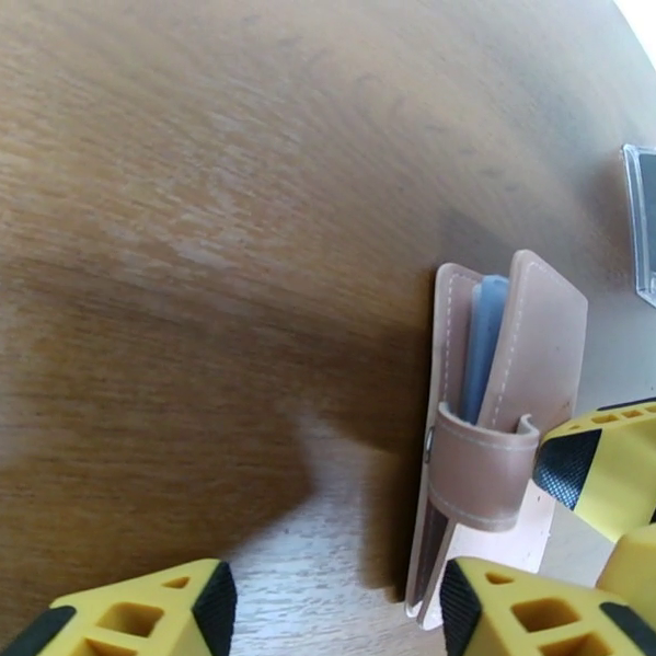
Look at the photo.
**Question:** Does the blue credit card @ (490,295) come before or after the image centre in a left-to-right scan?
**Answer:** after

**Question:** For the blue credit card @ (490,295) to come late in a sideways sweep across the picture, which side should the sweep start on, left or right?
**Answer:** left

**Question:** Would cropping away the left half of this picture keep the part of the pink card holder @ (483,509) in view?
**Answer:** yes

